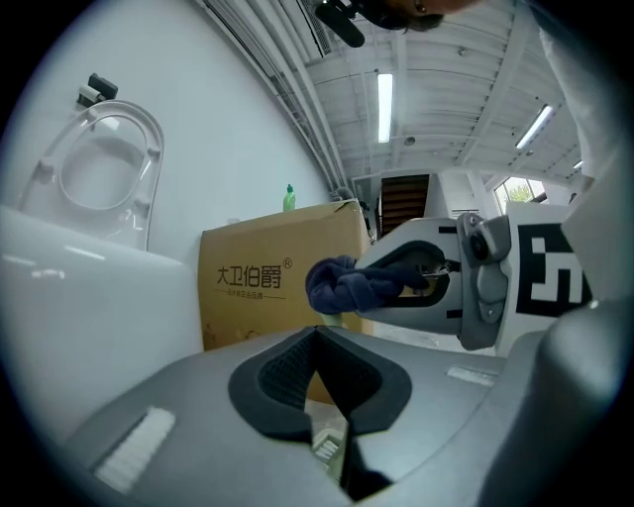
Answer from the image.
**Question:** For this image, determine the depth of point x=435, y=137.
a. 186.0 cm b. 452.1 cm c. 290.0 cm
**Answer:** a.

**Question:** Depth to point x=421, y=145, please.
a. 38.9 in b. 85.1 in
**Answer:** b.

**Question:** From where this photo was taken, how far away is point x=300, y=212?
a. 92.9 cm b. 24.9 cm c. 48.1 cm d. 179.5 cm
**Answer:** c.

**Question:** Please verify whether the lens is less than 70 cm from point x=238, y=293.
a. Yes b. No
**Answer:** a.

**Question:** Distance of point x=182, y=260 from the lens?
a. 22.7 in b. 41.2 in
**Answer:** a.

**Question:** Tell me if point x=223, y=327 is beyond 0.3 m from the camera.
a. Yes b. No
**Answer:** a.

